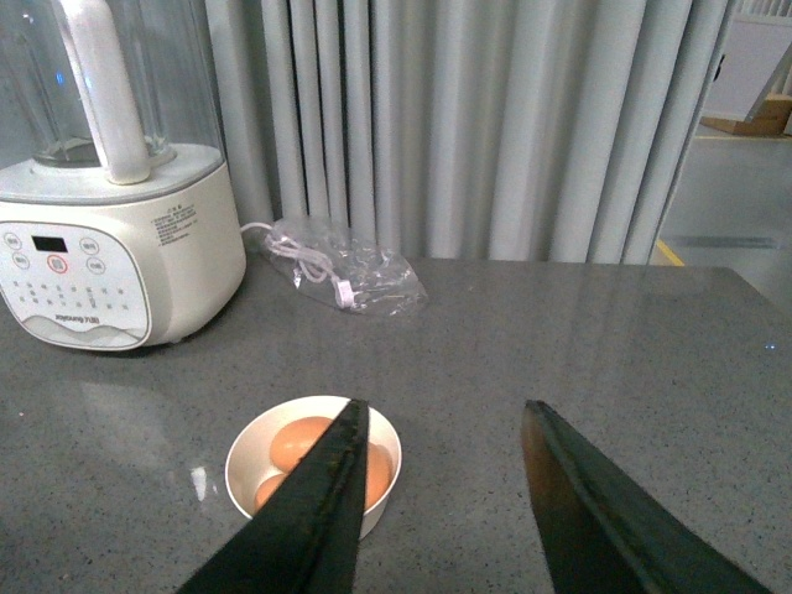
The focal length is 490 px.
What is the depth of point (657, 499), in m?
0.365
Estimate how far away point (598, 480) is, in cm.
7.4
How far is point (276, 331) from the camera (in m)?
0.559
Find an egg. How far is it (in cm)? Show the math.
Pixel: (292, 442)
Edge pixels: (274, 463), (314, 417)
Size in the image = √((314 − 274)² + (463 − 417)²) = 61 px
Physical size ≈ 4.3 cm
Depth = focal length × physical size / size in the image = 490 × 4.3 / 61 = 34.5 cm
